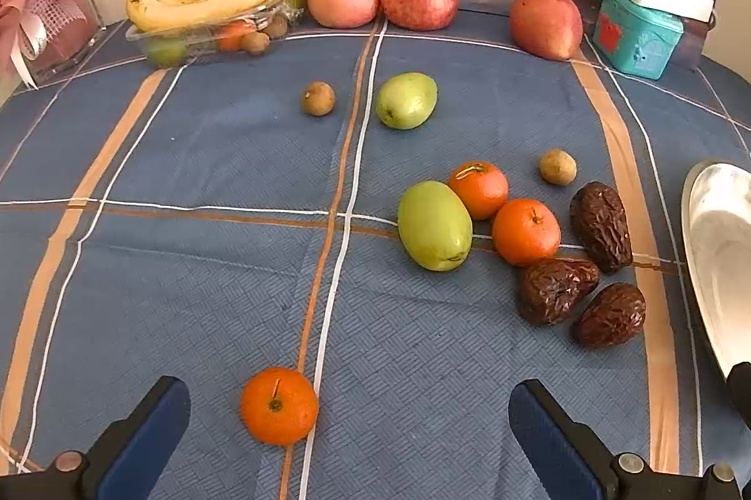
Determine the physical width of the green fruit at (435,223).
A. 0.06 meters
B. 0.04 meters
C. 0.01 meters
D. 0.02 meters
B

Between the green fruit at (435,223) and the teal box at (633,36), which is further from where the shot was taken?
A. the green fruit
B. the teal box
B

So how far away from us is the small tan fruit at (557,166) in this picture?
A. 0.22 meters
B. 0.33 meters
C. 0.15 meters
A

